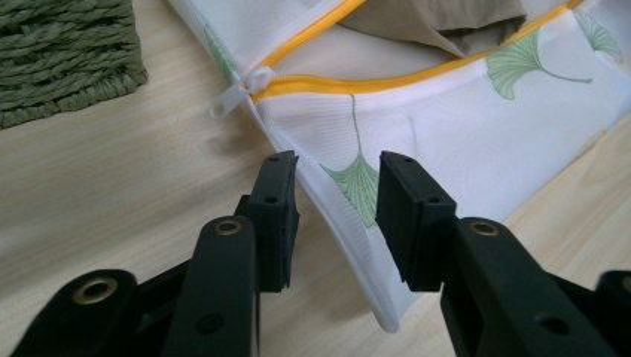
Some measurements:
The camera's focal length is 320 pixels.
Now determine: the surface at (x=363, y=70) or the surface at (x=171, y=252), which is farther from the camera?
The surface at (x=363, y=70)
Would you say the surface at (x=85, y=207) sits under 30 centimetres away from the camera?
Yes
I'd like the distance from the camera to the surface at (x=381, y=98). Spell it out.
Sixteen centimetres
